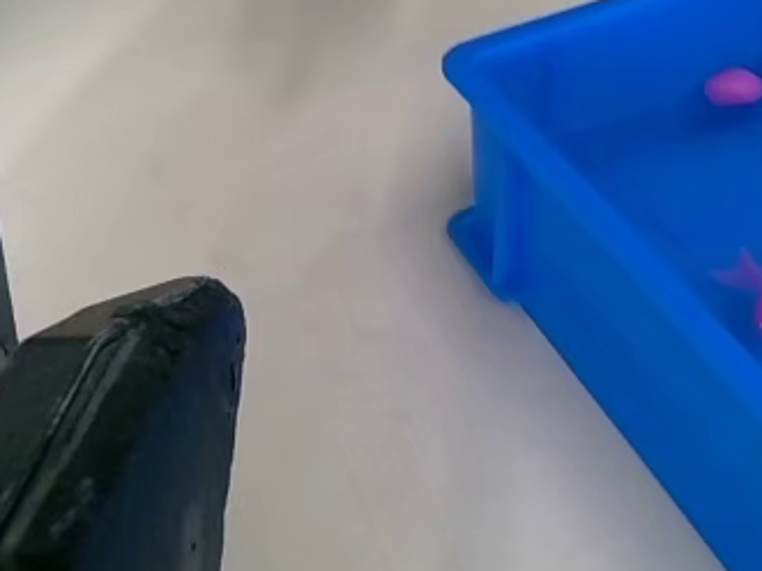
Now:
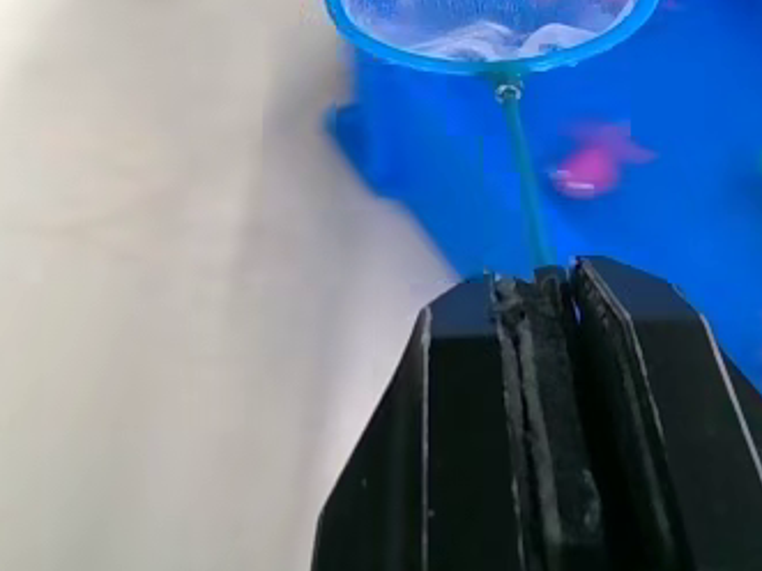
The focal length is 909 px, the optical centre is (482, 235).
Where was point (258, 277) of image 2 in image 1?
[378, 384]
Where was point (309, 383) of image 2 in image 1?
[432, 498]
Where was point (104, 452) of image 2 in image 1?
hidden
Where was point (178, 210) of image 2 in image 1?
[297, 315]
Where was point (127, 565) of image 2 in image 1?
out of view
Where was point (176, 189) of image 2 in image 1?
[295, 294]
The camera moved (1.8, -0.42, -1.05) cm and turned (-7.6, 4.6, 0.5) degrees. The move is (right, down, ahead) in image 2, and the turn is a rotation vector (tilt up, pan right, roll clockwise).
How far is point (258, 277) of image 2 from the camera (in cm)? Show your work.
Same point in image 1: (378, 384)
Lens distortion: small
Without the rotation = (378, 384) rotated by (7.6, -4.6, -0.5) degrees = (306, 264)
Parallax in x = 306 - 258 = 48 px
Pixels from centre = 306 - 482 = -176 px
Depth = (focal length * move right - pixels from centre * move ahead) / parallax = (909 * 1.8 - (-176) * (-1.05)) / 48 = (1636.2 - 184.8) / 48 = 1451.4 / 48 = 30.2 cm
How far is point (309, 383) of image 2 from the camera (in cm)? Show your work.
Same point in image 1: (432, 498)
Lens distortion: small
Without the rotation = (432, 498) rotated by (7.6, -4.6, -0.5) degrees = (362, 374)
Parallax in x = 362 - 309 = 53 px
Pixels from centre = 362 - 482 = -120 px
Depth = (focal length * move right - pixels from centre * move ahead) / parallax = (909 * 1.8 - (-120) * (-1.05)) / 53 = (1636.2 - 126) / 53 = 1510.2 / 53 = 28.5 cm
